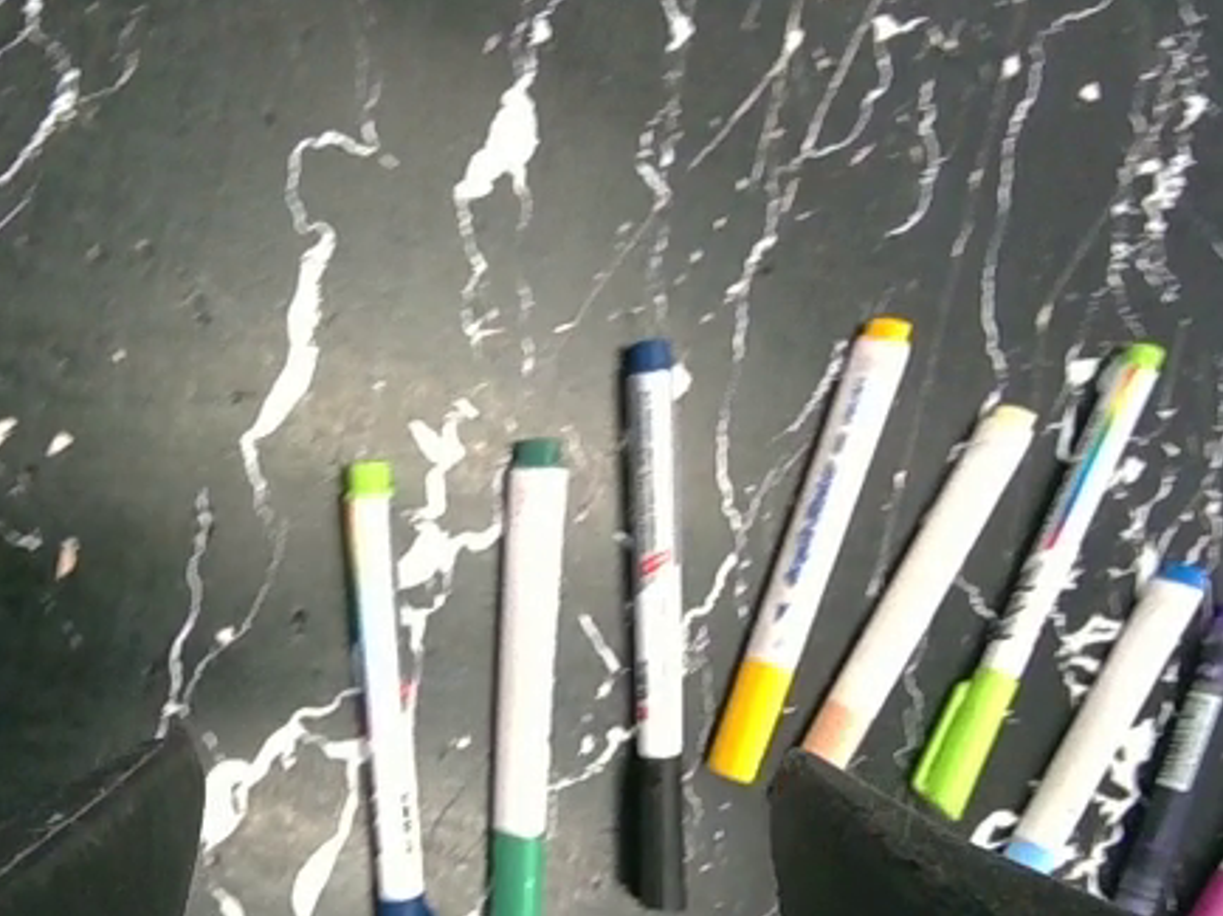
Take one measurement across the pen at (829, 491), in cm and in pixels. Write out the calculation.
Actual span ≈ 12.2 cm
Edges: (726, 777), (892, 319)
Apparent span = √((892 - 726)² + (777 - 319)²) = 487 px
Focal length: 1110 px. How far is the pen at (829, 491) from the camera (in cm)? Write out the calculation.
Depth = focal length · actual span / apparent span = 1110 · 12.2 / 487 = 27.8 cm
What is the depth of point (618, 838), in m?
0.279
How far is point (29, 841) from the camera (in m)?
0.101
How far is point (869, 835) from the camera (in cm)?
10.6
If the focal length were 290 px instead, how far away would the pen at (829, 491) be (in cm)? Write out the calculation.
Depth = focal length · actual span / apparent span = 290 · 12.2 / 487 = 7.3 cm
